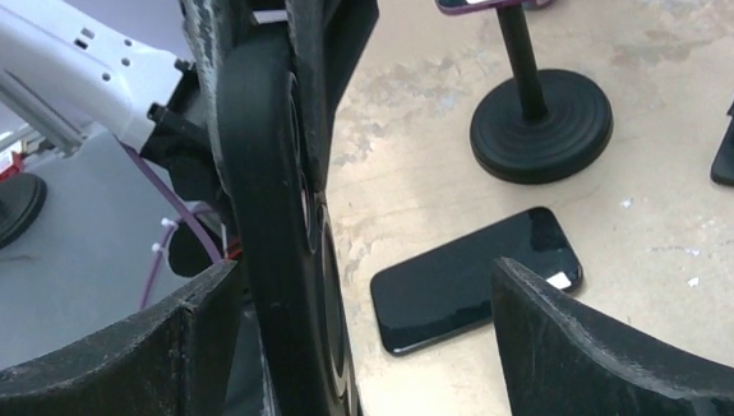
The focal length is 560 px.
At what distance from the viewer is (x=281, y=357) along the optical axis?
0.125 m

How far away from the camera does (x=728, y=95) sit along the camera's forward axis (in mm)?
405

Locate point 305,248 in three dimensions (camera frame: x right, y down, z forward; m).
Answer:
(-0.013, 0.008, 0.116)

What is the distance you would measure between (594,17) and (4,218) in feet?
2.252

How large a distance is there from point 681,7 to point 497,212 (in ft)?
0.813

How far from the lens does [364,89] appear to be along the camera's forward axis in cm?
57.4

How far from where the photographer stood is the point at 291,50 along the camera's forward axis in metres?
0.124

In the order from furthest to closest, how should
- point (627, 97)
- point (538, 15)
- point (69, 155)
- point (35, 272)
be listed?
1. point (69, 155)
2. point (35, 272)
3. point (538, 15)
4. point (627, 97)

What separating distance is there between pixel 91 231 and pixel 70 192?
96 mm

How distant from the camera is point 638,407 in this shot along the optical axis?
67 millimetres

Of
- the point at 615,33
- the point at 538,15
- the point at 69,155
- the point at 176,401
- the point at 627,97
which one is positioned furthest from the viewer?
the point at 69,155

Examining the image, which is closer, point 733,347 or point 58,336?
point 733,347

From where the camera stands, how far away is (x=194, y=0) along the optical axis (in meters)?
0.121

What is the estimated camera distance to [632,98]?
1.433ft

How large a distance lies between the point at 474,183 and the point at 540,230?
0.078m

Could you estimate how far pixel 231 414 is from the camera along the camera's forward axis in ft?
1.347

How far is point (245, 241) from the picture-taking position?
0.366 feet

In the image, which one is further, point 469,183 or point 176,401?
point 469,183

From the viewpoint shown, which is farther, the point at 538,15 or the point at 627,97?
the point at 538,15

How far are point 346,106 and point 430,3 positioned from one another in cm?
16.0

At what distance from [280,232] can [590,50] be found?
0.451 m

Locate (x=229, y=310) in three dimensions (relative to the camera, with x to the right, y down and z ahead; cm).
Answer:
(-3.3, 2.5, 13.5)

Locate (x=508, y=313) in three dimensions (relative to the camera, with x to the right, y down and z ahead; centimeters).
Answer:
(3.3, 2.5, 13.0)
